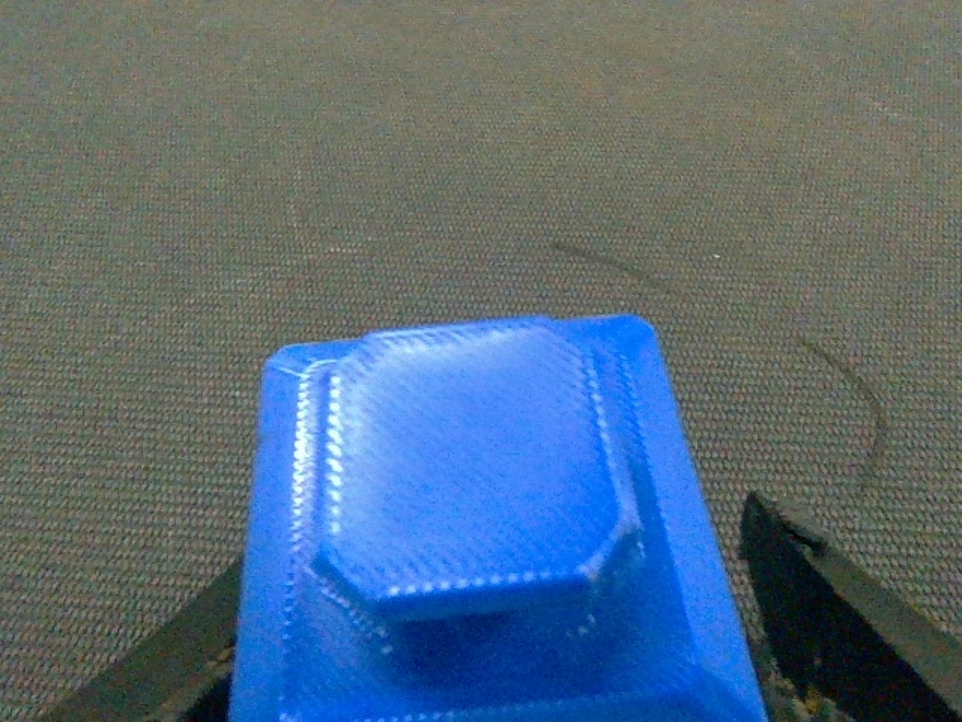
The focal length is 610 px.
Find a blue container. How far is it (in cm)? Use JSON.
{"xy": [483, 540], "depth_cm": 5.5}
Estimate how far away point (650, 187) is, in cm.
18.7
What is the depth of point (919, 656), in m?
0.07
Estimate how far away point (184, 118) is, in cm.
20.9
